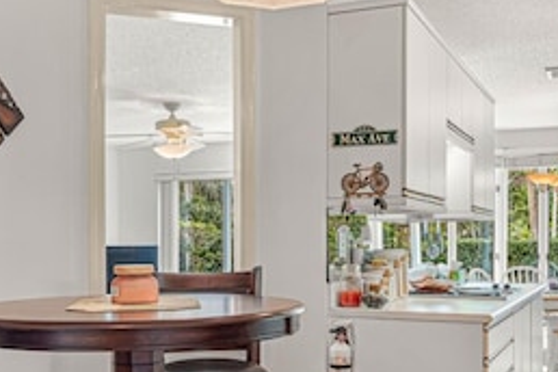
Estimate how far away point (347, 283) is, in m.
3.09
